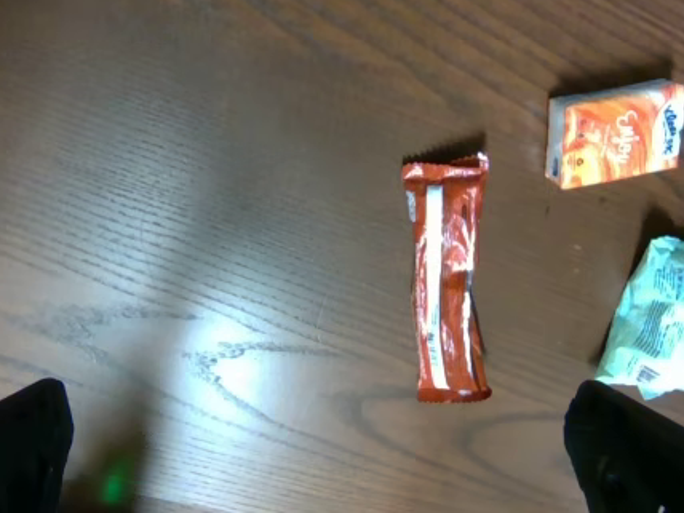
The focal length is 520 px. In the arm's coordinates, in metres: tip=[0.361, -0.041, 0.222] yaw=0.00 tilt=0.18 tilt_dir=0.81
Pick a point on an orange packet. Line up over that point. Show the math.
Orange packet: pixel (617, 127)
Going straight down, the gripper lands at: (268, 160)
Error right in the image ≈ 0.199 m
Error up in the image ≈ 0.024 m
Image right, in the arm's axes = (cos(yaw), sin(yaw)) = (cos(0.00), sin(0.00)) = (1.000, 0.000)
Image up, in the arm's axes = (-sin(yaw), cos(yaw)) = (0.000, 1.000)
Move = error right × image right + error up × image up = 0.199 × (1.000, 0.000) + 0.024 × (0.000, 1.000) = (0.199, 0.024) m
Target = tip + move = (0.361, -0.041) + (0.199, 0.024) = (0.560, -0.017) m
Distance to move = √(0.199² + 0.024²) = 0.200 m
Lined up already (within 0.02 m)? 0.200 ≥ 0.02, so no
